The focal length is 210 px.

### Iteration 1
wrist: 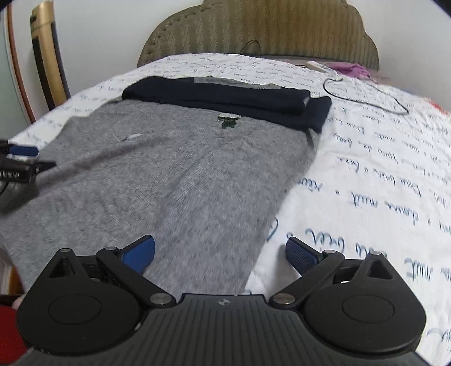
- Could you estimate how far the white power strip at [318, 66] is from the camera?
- 0.819 m
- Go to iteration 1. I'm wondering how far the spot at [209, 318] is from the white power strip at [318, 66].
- 1.100 m
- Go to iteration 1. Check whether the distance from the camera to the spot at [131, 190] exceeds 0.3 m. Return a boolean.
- False

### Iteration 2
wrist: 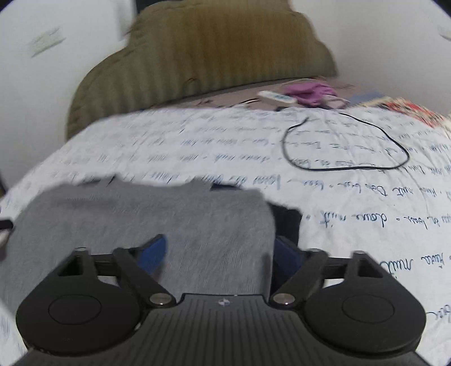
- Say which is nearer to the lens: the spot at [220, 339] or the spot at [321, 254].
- The spot at [220, 339]
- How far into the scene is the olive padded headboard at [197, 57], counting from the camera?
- 0.898 m
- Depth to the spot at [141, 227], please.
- 0.233 m
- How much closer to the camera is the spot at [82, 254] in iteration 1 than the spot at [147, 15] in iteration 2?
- 0.531 m
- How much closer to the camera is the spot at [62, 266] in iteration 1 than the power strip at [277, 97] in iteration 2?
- 0.696 m
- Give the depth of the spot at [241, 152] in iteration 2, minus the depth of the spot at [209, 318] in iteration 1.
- 0.314 m
